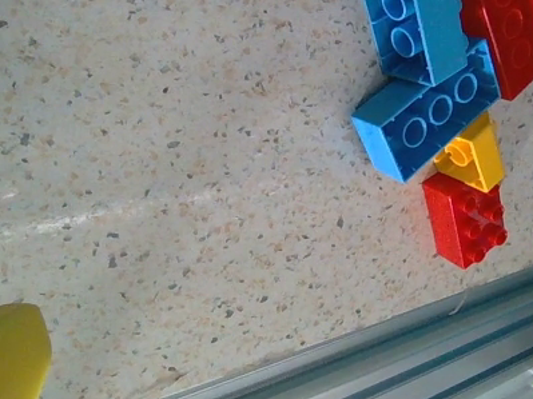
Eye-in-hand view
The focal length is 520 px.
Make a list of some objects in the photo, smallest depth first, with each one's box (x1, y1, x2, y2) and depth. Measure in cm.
- blue toy brick: [353, 40, 500, 183], 21.0 cm
- yellow toy brick: [434, 112, 504, 192], 23.7 cm

